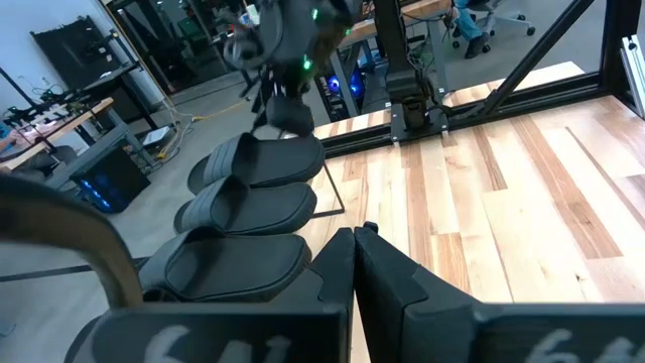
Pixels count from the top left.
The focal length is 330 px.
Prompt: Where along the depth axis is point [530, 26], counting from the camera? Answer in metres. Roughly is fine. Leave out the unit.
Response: 2.96

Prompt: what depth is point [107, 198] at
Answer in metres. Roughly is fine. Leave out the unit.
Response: 2.99

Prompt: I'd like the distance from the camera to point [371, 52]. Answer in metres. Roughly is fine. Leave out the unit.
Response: 3.09

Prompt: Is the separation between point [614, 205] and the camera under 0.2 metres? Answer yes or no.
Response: No

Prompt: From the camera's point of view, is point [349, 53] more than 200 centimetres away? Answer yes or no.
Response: Yes

